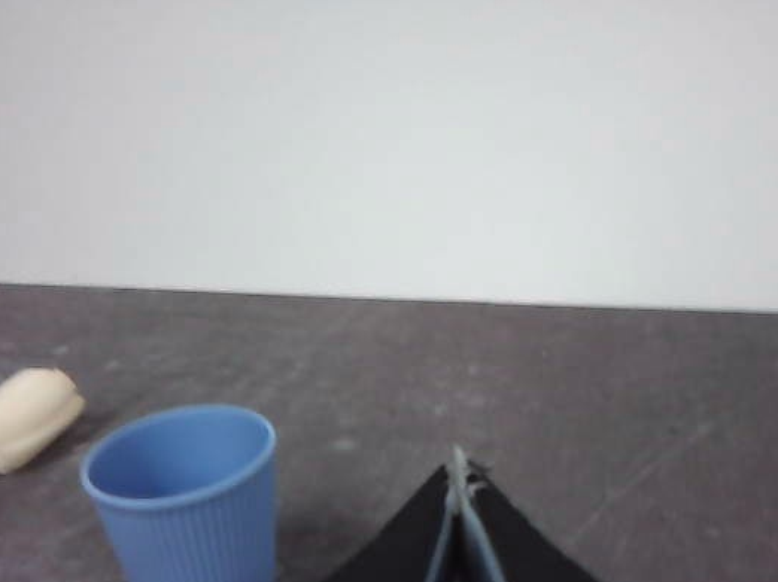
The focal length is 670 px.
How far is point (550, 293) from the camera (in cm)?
77.0
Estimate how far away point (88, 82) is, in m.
0.733
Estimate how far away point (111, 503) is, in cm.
26.4
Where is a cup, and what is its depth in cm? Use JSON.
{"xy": [188, 506], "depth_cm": 27.5}
